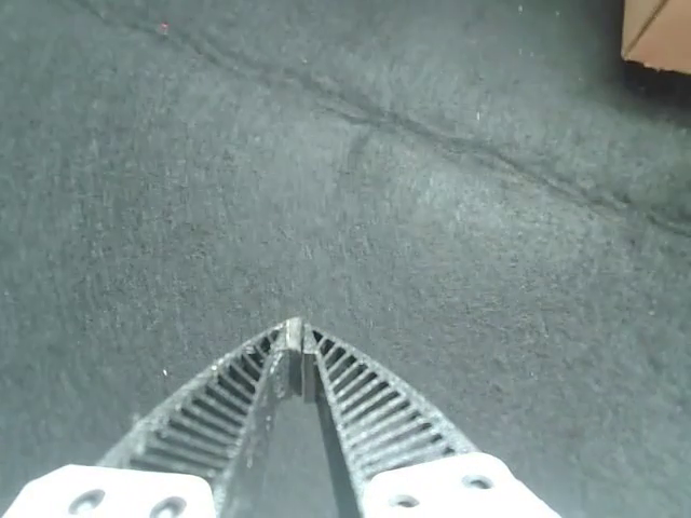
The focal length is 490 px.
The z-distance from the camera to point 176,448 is 8.3 centimetres.
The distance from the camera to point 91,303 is 16.8 centimetres.
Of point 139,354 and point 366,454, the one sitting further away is point 139,354.
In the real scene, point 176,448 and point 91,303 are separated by 10.3 centimetres, point to point.
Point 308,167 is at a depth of 18.7 centimetres.
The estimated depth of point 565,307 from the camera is 17.0 centimetres.
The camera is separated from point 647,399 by 16.0 centimetres.
